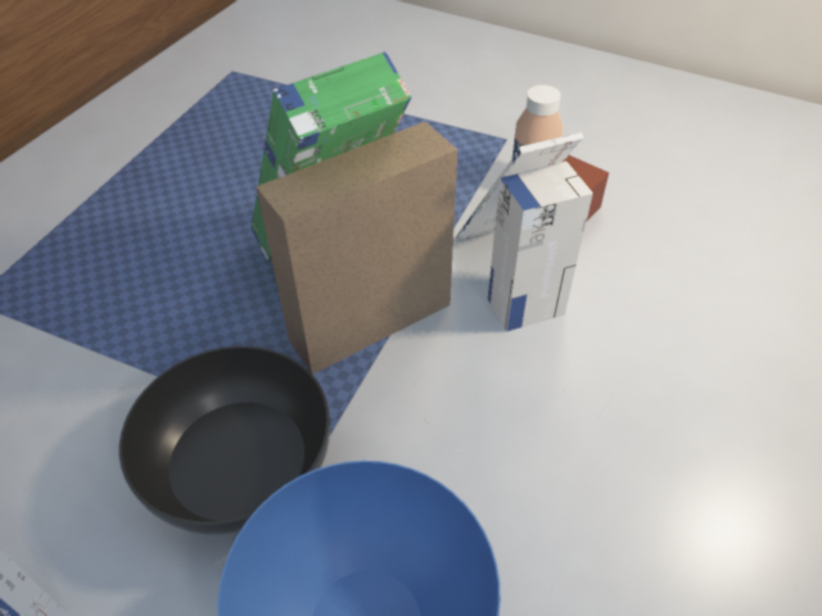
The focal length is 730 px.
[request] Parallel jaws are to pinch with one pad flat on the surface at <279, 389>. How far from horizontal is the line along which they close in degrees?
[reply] 38
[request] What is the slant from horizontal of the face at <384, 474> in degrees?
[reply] 81
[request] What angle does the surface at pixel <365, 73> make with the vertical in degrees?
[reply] 60
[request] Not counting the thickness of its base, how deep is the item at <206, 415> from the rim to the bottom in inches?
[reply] 1.7
